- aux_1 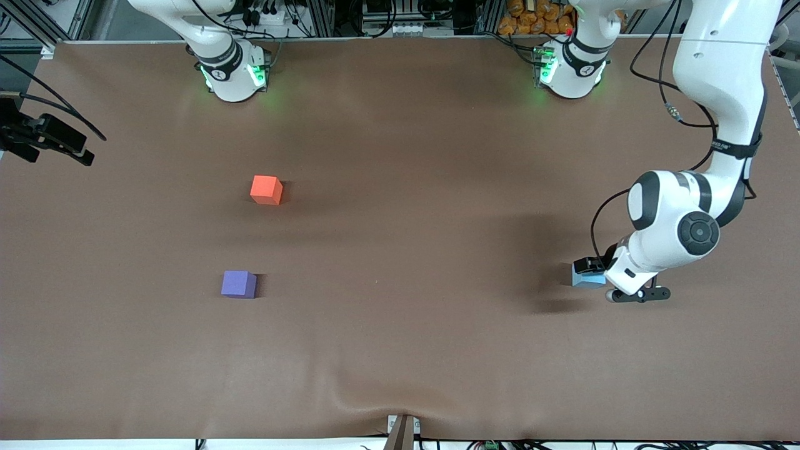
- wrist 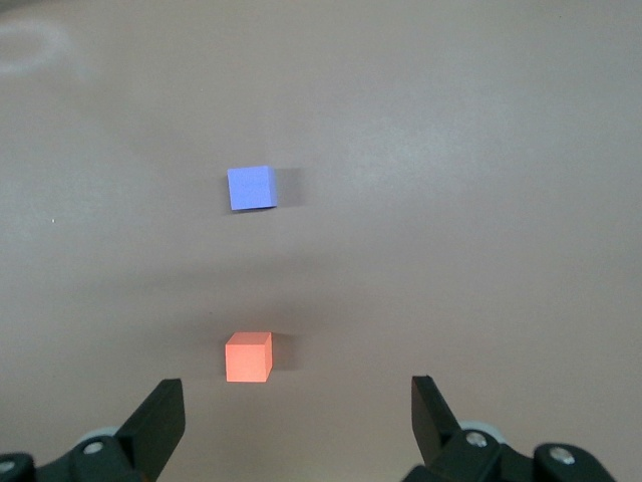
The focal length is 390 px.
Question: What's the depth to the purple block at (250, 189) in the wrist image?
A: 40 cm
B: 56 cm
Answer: B

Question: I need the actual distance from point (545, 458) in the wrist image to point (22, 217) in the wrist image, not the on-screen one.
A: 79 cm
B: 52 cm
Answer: A

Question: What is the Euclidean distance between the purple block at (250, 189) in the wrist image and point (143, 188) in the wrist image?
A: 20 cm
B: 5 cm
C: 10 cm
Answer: A

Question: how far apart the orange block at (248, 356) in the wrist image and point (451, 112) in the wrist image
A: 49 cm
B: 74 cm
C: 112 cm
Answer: A

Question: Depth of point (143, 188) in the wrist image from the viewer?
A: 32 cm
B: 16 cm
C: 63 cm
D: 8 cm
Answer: C

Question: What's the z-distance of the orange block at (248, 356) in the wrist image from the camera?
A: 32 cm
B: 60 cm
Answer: B

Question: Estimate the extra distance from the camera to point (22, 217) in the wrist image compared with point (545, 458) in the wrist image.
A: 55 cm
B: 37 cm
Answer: A

